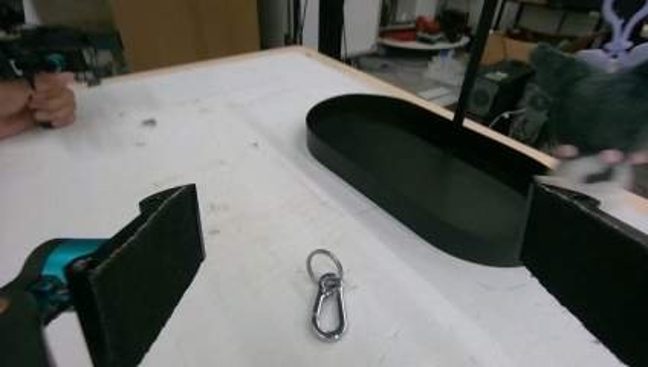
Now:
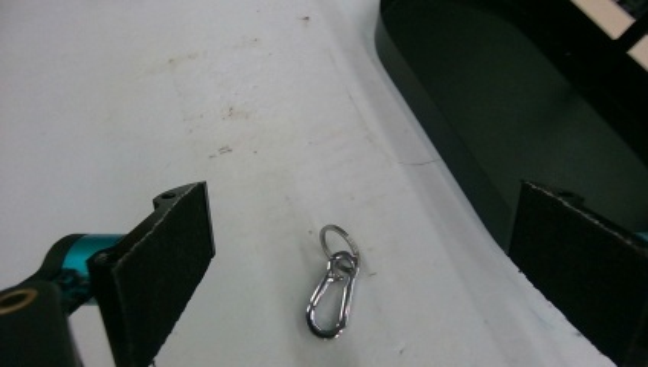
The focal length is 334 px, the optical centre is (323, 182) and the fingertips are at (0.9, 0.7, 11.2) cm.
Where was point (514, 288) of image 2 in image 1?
[458, 271]
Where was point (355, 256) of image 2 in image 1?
[339, 273]
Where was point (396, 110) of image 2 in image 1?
[337, 185]
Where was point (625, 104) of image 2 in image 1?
[478, 155]
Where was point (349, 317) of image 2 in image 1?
[346, 320]
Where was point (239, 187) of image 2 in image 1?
[232, 253]
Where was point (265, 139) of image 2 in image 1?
[244, 219]
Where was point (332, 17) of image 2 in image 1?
[274, 140]
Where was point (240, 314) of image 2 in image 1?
[255, 343]
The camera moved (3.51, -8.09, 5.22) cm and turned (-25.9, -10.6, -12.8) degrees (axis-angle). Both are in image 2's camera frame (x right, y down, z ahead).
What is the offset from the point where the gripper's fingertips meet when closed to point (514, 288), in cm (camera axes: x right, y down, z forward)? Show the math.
Same point in image 1: (458, 271)
Lens distortion: small
With the camera's turn undone = (458, 271) rotated by (25.9, 10.6, 12.8) degrees = (522, 156)
Shift in y = 156 - 288 = -132 px
Pixels from centre = 156 - 182 = -26 px
Depth = (focal length * move down - pixels from centre * move ahead) / shift = (334 * (-8.09) - (-26) * 5.22) / (-132) = (-2702.06 - (-135.72)) / (-132) = -2566.34 / (-132) = 19.4 cm
Right of the camera = (x - centre x) * depth / focal length = (514 - 323) * 19.4 / 334 = 11.1 cm
Down from the camera = (y - centre y) * depth / focal length = (288 - 182) * 19.4 / 334 = 6.2 cm
From the fingertips = (right, down, depth) - fingertips = (11.1, 6.2, 19.4) - (0.9, 0.7, 11.2) = (10.2, 5.5, 8.2) cm
Between the fingers? no
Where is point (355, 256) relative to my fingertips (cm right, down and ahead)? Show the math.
Same point in image 1: (339, 273)
Lens distortion: small
With the camera's turn undone = (339, 273) rotated by (25.9, 10.6, 12.8) degrees = (398, 129)
Shift in y = 129 - 256 = -127 px
Pixels from centre = 129 - 182 = -53 px
Depth = (focal length * move down - pixels from centre * move ahead) / shift = (334 * (-8.09) - (-53) * 5.22) / (-127) = (-2702.06 - (-276.66)) / (-127) = -2425.4 / (-127) = 19.1 cm
Right of the camera = (x - centre x) * depth / focal length = (355 - 323) * 19.1 / 334 = 1.8 cm
Down from the camera = (y - centre y) * depth / focal length = (256 - 182) * 19.1 / 334 = 4.2 cm
From the fingertips = (right, down, depth) - fingertips = (1.8, 4.2, 19.1) - (0.9, 0.7, 11.2) = (0.9, 3.5, 7.9) cm
Between the fingers? no
